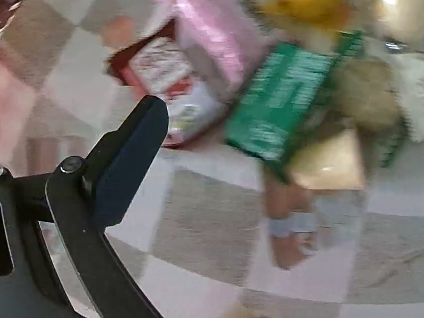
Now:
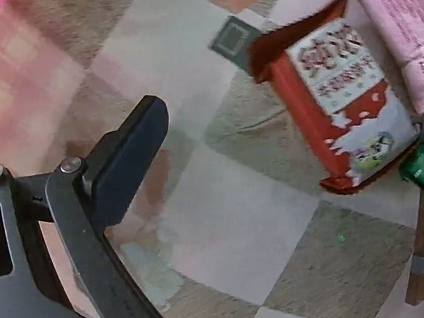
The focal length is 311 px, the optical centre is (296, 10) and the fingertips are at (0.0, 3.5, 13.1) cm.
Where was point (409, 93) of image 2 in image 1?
[222, 80]
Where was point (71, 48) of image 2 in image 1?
[29, 81]
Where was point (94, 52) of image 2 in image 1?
[42, 82]
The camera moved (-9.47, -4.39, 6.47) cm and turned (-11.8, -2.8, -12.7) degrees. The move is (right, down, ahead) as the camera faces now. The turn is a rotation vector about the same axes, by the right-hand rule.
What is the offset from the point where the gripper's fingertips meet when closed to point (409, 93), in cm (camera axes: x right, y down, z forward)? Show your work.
In image 1: (222, 80)
Lens distortion: too large to triangulate
Depth by eye ≈ 14.0 cm
Right of the camera ≈ 5.5 cm
Down from the camera ≈ 4.0 cm
From the fingertips = (right, down, depth) − fingertips = (5.5, 4.0, 14.0) − (0.0, 3.5, 13.1) = (5.5, 0.5, 0.9) cm
Is that point where the fingertips would close? no
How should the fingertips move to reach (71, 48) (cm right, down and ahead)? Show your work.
In image 1: (29, 81)
Lens distortion: large, but it has little effect on this depth
With the camera's turn undone = (29, 81) rotated by (11.8, 2.8, 12.7) degrees = (54, -41)
Disparity in y = -41 − 48 = -89 px
Pixels from centre = -41 − 10 = -51 px
Depth = (focal length × move down − pixels from centre × move ahead) / disparity = (311 × (-4.39) − (-51) × 6.47) / (-89) = (-1365.29 − (-329.97)) / (-89) = -1035.32 / (-89) = 11.6 cm
Right of the camera ≈ -10.4 cm
Down from the camera ≈ 1.7 cm
From the fingertips = (right, down, depth) − fingertips = (-10.4, 1.7, 11.6) − (0.0, 3.5, 13.1) = (-10.4, -1.8, -1.5) cm
Is that point where the fingertips would close? no
